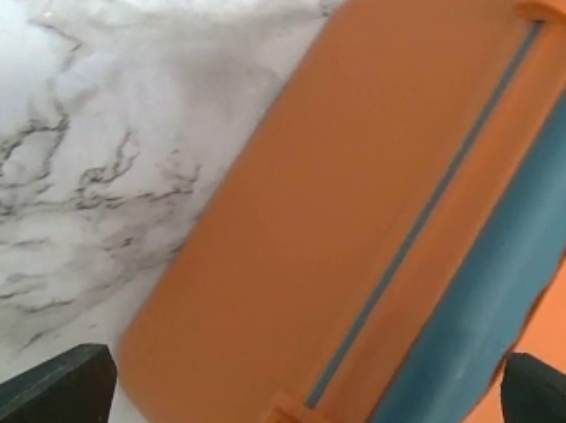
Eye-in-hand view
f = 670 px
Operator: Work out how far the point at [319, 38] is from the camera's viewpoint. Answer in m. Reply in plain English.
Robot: The depth of the point at [319, 38] is 0.295 metres.
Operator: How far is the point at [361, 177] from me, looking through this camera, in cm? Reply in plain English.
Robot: The camera is separated from the point at [361, 177] by 21.2 centimetres.
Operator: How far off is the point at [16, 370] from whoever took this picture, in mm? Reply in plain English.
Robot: From the viewpoint of this photo, the point at [16, 370] is 257 millimetres away.
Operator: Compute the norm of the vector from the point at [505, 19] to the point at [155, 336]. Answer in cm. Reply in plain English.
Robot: The vector from the point at [505, 19] to the point at [155, 336] has a length of 16.4 centimetres.
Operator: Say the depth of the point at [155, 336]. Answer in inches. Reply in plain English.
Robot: The z-distance from the camera to the point at [155, 336] is 10.0 inches.
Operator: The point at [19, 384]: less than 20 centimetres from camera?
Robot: Yes
